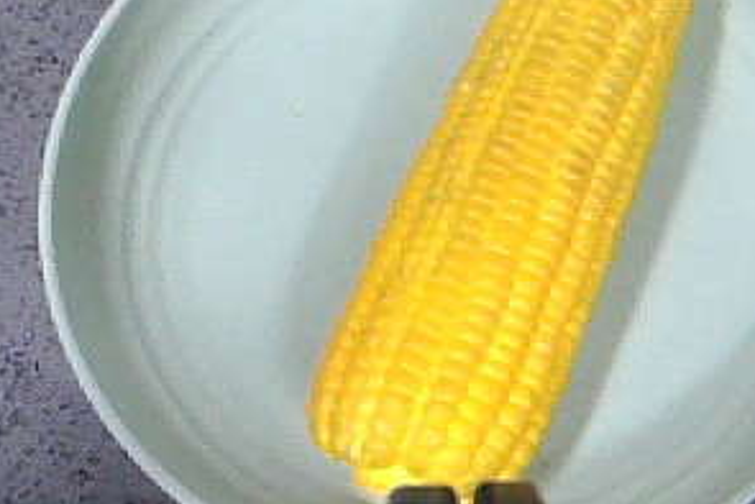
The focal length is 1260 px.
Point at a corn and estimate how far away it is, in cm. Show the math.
Position in the image: (464, 315)
Edge pixels: (443, 117), (630, 195)
Apparent span = sqrt((630 - 443)^2 + (195 - 117)^2) = 203 px
Actual span ≈ 4.4 cm
Depth = focal length * actual span / apparent span = 1260 * 4.4 / 203 = 27.3 cm
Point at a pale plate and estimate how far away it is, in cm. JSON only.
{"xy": [249, 103], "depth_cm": 32.2}
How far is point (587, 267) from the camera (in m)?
0.269
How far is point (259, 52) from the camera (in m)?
0.327
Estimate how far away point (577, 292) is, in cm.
26.6
